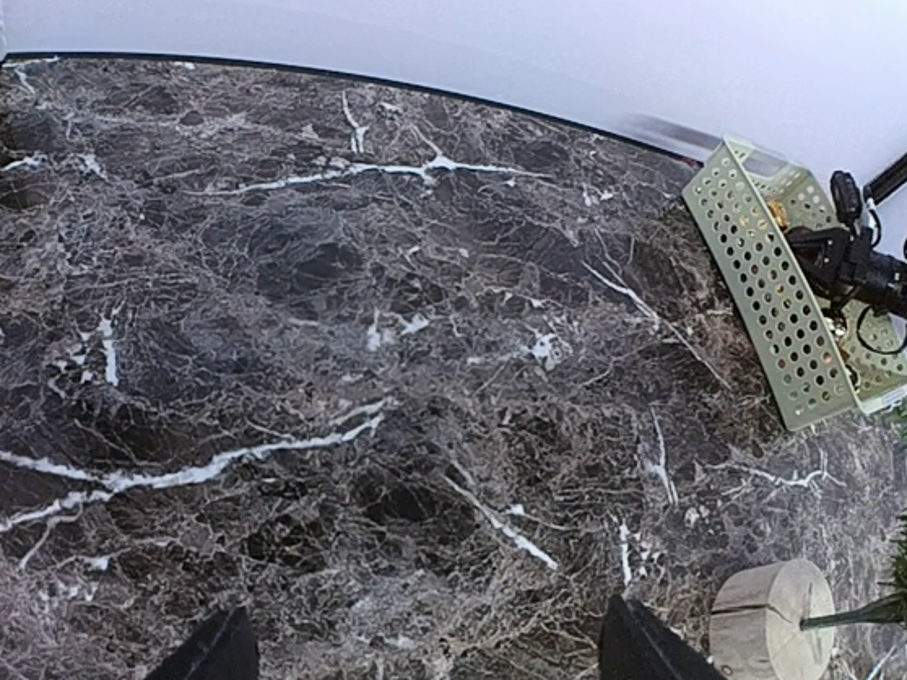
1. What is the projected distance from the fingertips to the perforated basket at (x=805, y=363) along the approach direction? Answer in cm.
That'd be 29.0cm.
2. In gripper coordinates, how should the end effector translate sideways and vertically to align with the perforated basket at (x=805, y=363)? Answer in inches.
Move the gripper 12.7in right and 3.5in down.
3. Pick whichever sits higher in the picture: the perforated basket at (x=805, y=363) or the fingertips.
The perforated basket at (x=805, y=363) is higher in the picture.
